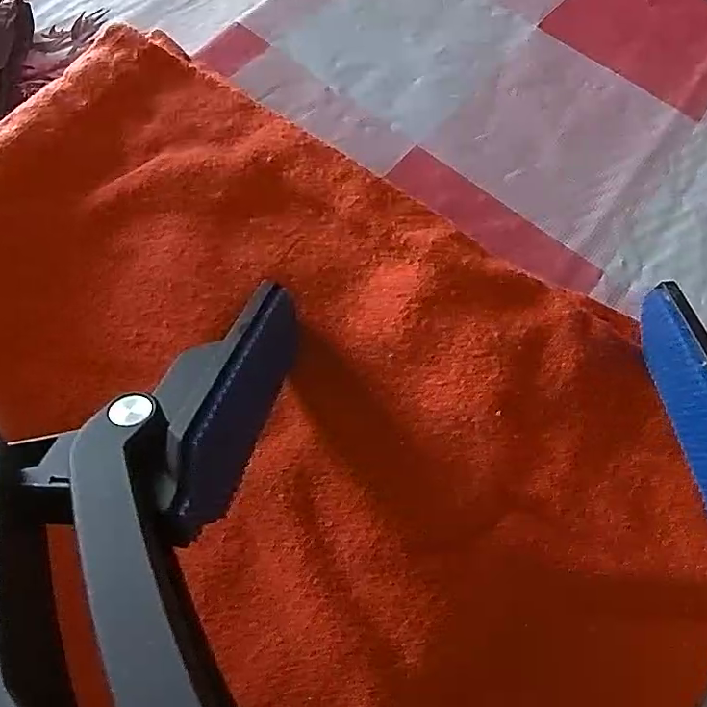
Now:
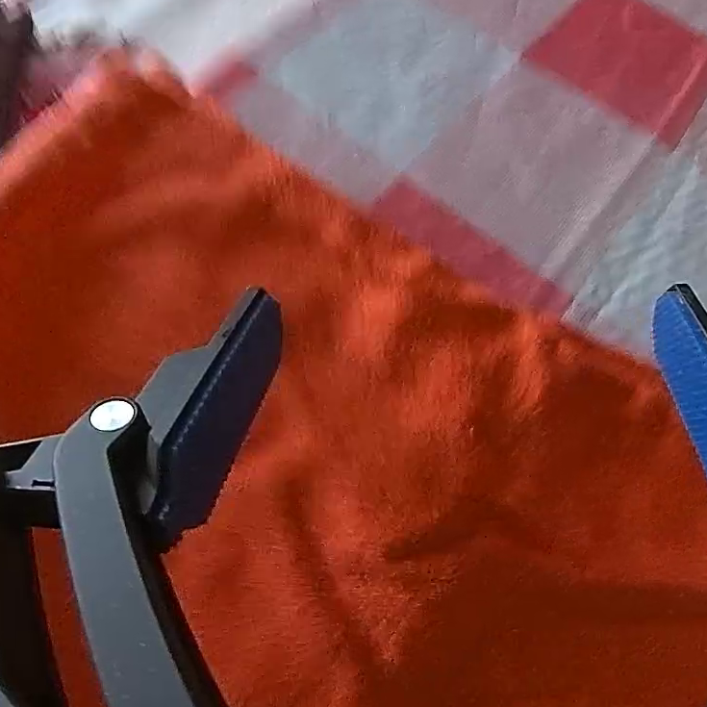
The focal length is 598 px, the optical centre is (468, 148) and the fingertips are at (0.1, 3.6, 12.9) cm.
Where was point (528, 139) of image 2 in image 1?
[549, 112]
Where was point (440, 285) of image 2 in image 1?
[462, 258]
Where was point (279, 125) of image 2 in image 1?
[288, 97]
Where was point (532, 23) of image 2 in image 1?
out of view
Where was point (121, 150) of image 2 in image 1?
[120, 113]
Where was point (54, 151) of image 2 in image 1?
[51, 117]
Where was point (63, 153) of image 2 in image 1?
[61, 119]
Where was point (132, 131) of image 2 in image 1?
[132, 93]
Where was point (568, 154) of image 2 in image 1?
[590, 126]
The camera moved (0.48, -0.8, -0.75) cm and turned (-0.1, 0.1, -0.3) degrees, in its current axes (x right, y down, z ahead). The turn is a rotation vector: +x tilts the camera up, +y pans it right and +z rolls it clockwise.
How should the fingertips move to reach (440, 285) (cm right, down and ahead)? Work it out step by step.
Match in image 1: (462, 258)
Lens distortion: small
With the camera's turn undone = (462, 258) rotated by (0.1, -0.1, 0.3) degrees = (460, 257)
Shift in y = 257 - 285 = -28 px
Pixels from centre = 257 - 148 = 109 px
Depth = (focal length * move down - pixels from centre * move ahead) / shift = (598 * (-0.8) - 109 * (-0.75)) / (-28) = (-478.4 - (-81.75)) / (-28) = -396.65 / (-28) = 14.2 cm
Right of the camera = (x - centre x) * depth / focal length = (440 - 468) * 14.2 / 598 = -0.7 cm
Down from the camera = (y - centre y) * depth / focal length = (285 - 148) * 14.2 / 598 = 3.3 cm
From the fingertips = (right, down, depth) - fingertips = (-0.7, 3.3, 14.2) - (0.1, 3.6, 12.9) = (-0.8, -0.3, 1.3) cm
Is that point where the fingertips would close? maybe
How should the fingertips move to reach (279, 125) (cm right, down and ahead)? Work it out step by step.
Match in image 1: (288, 97)
Lens distortion: small
With the camera's turn undone = (288, 97) rotated by (0.1, -0.1, 0.3) degrees = (287, 95)
Shift in y = 95 - 125 = -30 px
Pixels from centre = 95 - 148 = -53 px
Depth = (focal length * move down - pixels from centre * move ahead) / shift = (598 * (-0.8) - (-53) * (-0.75)) / (-30) = (-478.4 - 39.75) / (-30) = -518.15 / (-30) = 17.3 cm
Right of the camera: about -5.7 cm
Down from the camera: about -0.7 cm
From the fingertips = (right, down, depth) - fingertips = (-5.7, -0.7, 17.3) - (0.1, 3.6, 12.9) = (-5.8, -4.3, 4.4) cm
Is that point where the fingertips would close? no
